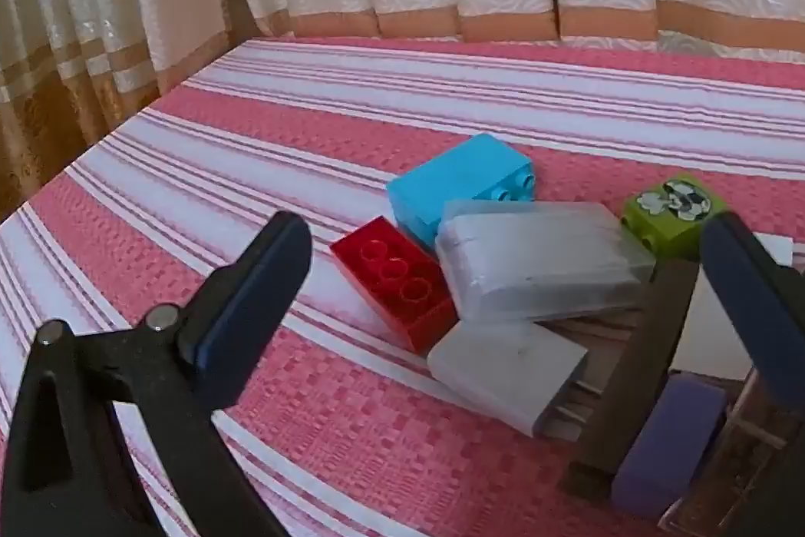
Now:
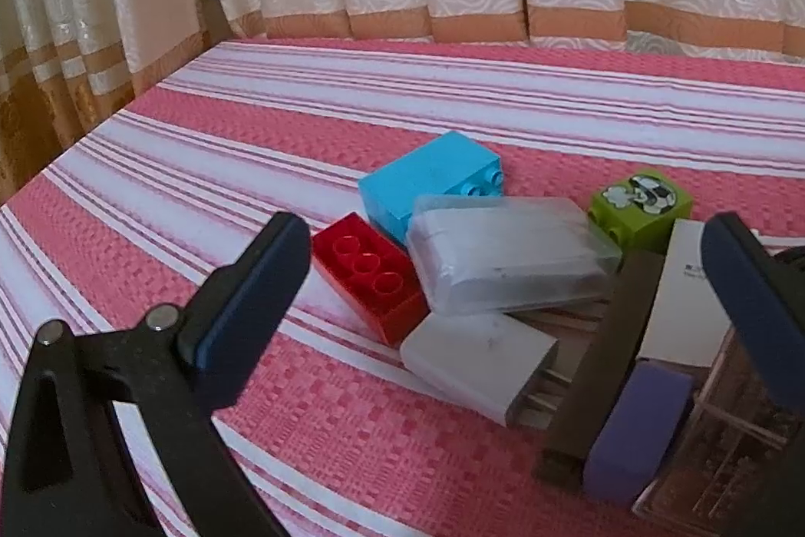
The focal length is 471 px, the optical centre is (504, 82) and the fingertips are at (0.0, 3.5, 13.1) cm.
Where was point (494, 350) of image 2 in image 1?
[523, 360]
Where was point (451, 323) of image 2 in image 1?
[480, 332]
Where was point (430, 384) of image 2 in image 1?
[457, 393]
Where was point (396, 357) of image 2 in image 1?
[423, 365]
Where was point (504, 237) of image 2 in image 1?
[535, 244]
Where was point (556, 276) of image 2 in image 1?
[589, 285]
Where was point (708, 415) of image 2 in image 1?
[740, 430]
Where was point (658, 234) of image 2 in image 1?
[692, 242]
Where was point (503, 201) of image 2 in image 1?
[533, 206]
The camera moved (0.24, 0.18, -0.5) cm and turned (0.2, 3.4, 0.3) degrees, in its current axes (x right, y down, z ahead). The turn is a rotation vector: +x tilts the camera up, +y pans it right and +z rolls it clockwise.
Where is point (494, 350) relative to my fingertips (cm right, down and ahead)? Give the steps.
Same point in image 1: (523, 360)
Lens distortion: too large to triangulate
Depth ~ 14.7 cm
Right of the camera ~ -0.4 cm
Down from the camera ~ 9.5 cm
Offset = (right, down, depth) - fingertips = (-0.4, 9.5, 14.7) - (0.0, 3.5, 13.1) = (-0.4, 6.0, 1.6) cm
Between the fingers? no
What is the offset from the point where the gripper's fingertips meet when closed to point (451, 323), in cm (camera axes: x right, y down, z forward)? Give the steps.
Same point in image 1: (480, 332)
Lens distortion: too large to triangulate
Depth ~ 15.6 cm
Right of the camera ~ -2.0 cm
Down from the camera ~ 8.9 cm
Offset = (right, down, depth) - fingertips = (-2.0, 8.9, 15.6) - (0.0, 3.5, 13.1) = (-2.0, 5.4, 2.5) cm
Between the fingers? no
